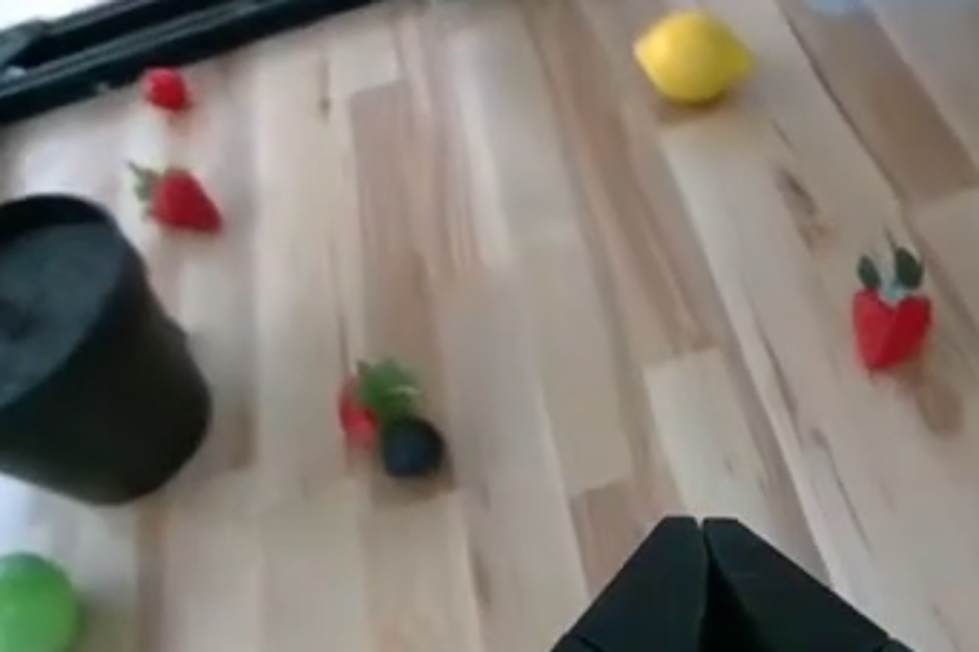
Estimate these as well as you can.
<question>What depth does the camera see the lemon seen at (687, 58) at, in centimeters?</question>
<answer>45 centimeters</answer>
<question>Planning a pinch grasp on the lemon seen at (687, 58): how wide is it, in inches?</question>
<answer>2 inches</answer>
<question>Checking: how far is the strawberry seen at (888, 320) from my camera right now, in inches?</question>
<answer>14 inches</answer>
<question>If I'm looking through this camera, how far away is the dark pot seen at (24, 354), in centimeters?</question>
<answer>36 centimeters</answer>
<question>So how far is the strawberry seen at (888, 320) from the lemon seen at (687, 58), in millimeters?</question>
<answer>180 millimeters</answer>
